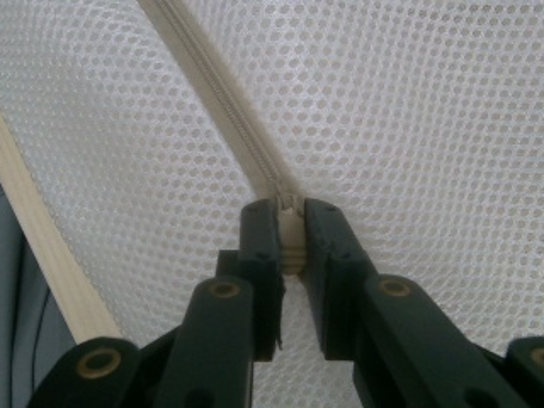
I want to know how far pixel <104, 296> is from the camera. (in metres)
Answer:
0.120 metres
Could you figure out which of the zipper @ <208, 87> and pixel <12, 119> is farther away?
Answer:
Pixel <12, 119>
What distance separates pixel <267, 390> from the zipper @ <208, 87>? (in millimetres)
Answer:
87 millimetres
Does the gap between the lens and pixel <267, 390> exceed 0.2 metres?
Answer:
No
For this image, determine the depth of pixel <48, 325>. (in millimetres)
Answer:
212 millimetres
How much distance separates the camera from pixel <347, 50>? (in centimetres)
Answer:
11.4 centimetres
